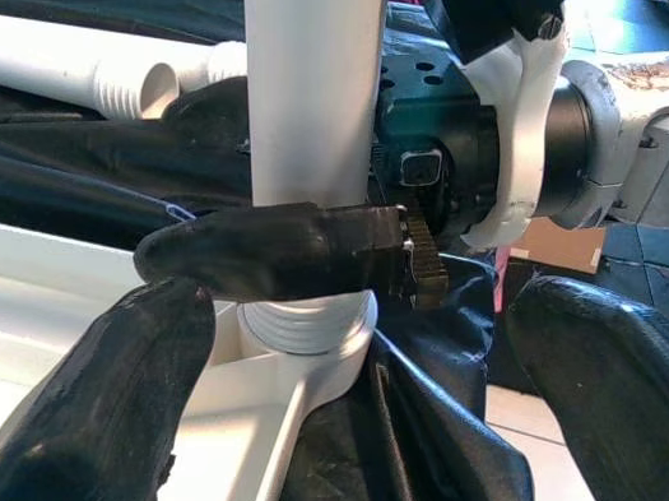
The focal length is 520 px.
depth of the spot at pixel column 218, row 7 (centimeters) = 51.5
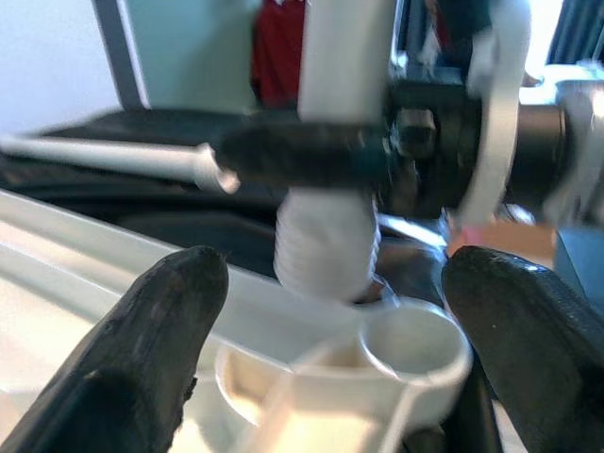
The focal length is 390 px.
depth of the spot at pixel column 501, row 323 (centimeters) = 7.7
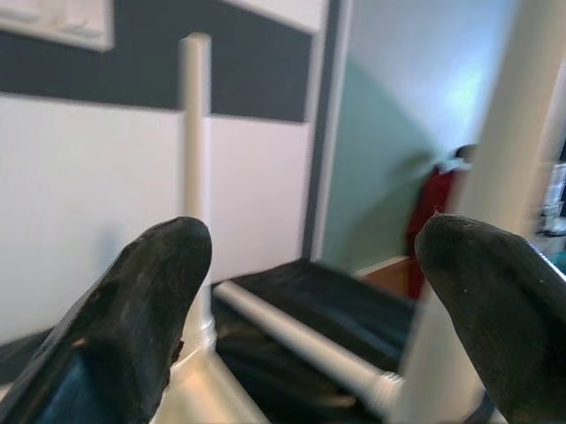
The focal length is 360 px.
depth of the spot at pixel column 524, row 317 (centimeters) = 6.4
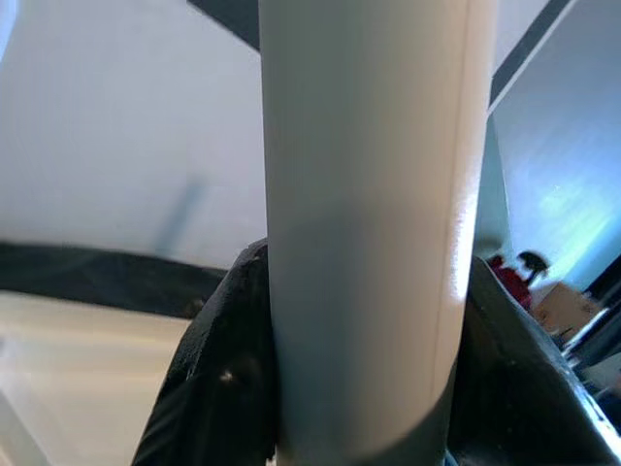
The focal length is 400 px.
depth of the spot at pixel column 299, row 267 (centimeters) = 5.9
